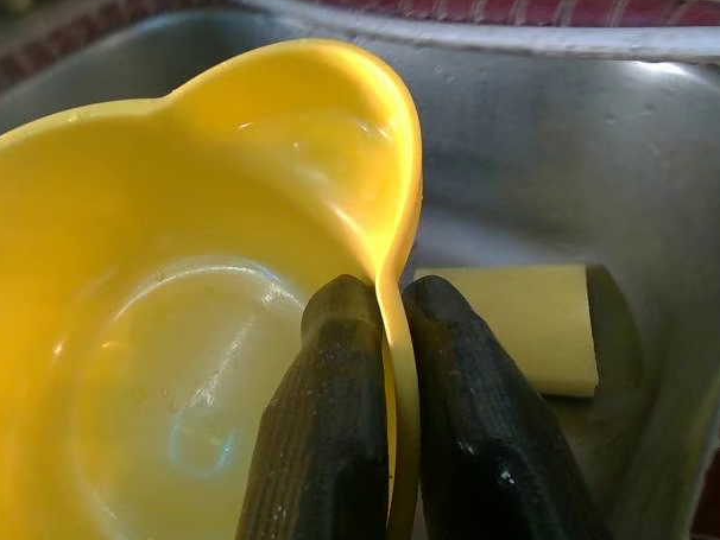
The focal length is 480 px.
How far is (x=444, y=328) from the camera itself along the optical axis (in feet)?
0.233

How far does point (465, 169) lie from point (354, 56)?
180 millimetres

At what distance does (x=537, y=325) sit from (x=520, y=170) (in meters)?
0.077

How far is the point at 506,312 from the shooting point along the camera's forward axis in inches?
9.68

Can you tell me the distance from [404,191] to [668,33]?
0.127 metres

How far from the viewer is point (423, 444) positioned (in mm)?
68

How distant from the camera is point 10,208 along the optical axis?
0.340 feet

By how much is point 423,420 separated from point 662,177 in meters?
0.159

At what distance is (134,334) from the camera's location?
13.1 cm

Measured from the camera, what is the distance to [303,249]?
0.123 m

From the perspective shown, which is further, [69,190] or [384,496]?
[69,190]

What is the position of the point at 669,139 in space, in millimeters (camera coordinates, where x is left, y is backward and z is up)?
(-108, -167, 46)

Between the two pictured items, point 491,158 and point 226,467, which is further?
point 491,158

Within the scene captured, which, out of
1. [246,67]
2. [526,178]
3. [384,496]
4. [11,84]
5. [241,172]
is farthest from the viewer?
[11,84]

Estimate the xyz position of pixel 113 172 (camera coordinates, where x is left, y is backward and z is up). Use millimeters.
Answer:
(56, -107, 22)

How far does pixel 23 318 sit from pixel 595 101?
201 millimetres

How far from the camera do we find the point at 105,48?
32.4 cm

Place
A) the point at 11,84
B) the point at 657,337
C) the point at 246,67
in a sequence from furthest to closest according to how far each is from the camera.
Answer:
1. the point at 11,84
2. the point at 657,337
3. the point at 246,67

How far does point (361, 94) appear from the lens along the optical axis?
3.61 inches

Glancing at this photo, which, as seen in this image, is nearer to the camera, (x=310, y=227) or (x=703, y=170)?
(x=310, y=227)

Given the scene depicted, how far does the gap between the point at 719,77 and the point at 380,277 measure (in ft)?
0.458

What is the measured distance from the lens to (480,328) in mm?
71

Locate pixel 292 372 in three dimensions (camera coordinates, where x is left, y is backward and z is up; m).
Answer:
(0.009, -0.067, -0.014)
